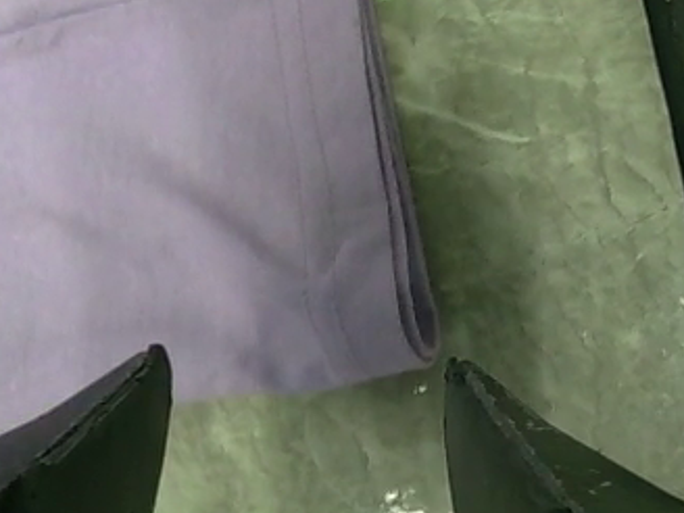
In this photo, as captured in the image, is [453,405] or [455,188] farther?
[455,188]

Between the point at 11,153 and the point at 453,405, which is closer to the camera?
the point at 453,405

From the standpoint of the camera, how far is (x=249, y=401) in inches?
7.86

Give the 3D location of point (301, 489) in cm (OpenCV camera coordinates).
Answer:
(-1.0, 5.6, 19.6)

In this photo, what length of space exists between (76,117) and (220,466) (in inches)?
3.79

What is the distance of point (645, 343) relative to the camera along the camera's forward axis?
0.581 feet

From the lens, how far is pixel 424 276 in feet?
0.615

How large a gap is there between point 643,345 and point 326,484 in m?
0.080

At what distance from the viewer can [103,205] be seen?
0.209 m

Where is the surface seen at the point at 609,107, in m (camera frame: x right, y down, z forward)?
(0.058, -0.032, 0.178)

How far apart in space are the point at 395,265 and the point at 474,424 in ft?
0.231

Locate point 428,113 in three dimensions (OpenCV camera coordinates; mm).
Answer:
(20, -33, 188)

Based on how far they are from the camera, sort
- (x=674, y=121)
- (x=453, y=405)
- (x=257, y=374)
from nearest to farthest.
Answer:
(x=453, y=405)
(x=674, y=121)
(x=257, y=374)

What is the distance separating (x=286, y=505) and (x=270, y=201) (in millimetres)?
74

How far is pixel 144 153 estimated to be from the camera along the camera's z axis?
206 millimetres

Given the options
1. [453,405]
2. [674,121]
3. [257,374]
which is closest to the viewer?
[453,405]

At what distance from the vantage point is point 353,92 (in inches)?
7.57

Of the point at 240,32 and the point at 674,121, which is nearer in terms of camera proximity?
the point at 674,121

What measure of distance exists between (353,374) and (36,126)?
0.346 ft

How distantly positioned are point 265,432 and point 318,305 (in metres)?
0.034

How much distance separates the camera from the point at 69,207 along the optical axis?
211 millimetres

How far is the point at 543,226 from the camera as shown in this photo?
0.182 m

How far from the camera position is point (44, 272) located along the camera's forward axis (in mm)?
213
